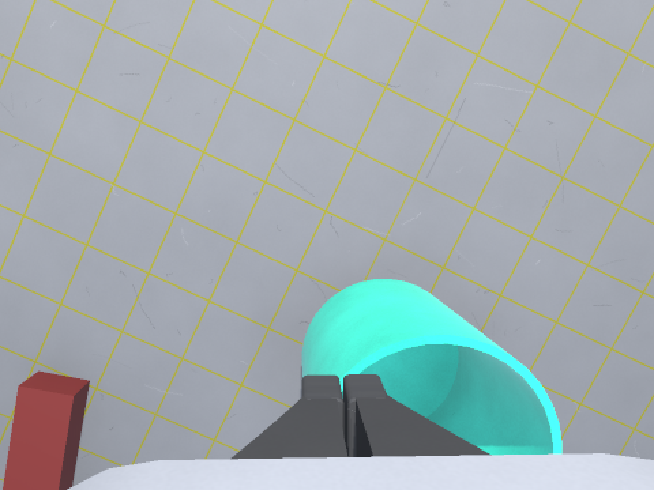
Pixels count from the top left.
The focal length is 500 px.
**How far do you reckon the block located at (45,433) is from the mug located at (432,372)?**
~19.6 centimetres

**How far do you reckon pixel (70,41) is from pixel (70,332)?**
~14.5 centimetres

**How far do you reckon pixel (645,74) is from pixel (79,466)?**
~35.5 centimetres

**How far do you reckon pixel (136,419) is from pixel (72,432)?**
~3.1 centimetres

**From where this photo was taken, how far away is the mug located at (432,372)?**
~26.3 centimetres

**Estimate depth: pixel (79,466).**
~26.0 centimetres

